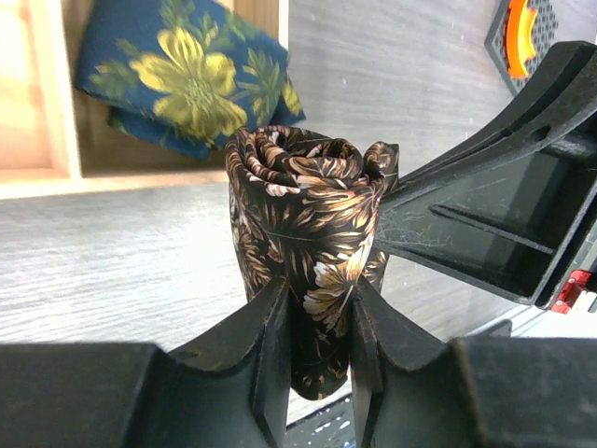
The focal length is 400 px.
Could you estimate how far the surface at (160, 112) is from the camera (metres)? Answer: 0.179
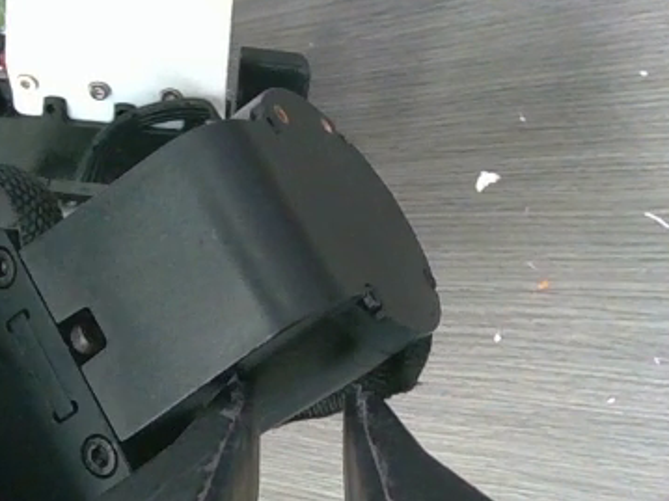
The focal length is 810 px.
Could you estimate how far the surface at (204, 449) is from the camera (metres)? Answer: 0.106
